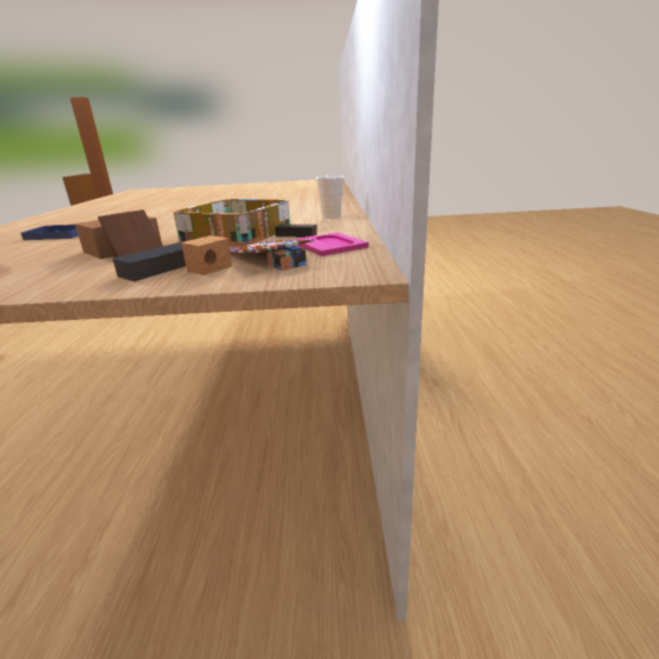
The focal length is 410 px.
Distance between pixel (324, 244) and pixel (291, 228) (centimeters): 15
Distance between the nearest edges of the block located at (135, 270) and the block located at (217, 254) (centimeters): 3
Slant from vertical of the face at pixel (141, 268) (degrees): 0
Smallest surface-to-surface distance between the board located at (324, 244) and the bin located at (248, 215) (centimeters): 10
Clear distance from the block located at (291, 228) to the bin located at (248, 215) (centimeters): 1
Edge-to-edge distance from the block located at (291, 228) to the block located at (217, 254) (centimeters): 22
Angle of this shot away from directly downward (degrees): 65
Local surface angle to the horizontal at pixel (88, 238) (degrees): 89
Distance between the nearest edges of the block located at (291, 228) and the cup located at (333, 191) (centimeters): 19
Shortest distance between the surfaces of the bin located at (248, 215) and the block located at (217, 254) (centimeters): 13
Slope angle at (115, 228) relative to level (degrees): 52
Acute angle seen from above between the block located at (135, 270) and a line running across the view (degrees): 53
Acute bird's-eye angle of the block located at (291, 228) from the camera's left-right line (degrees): 17
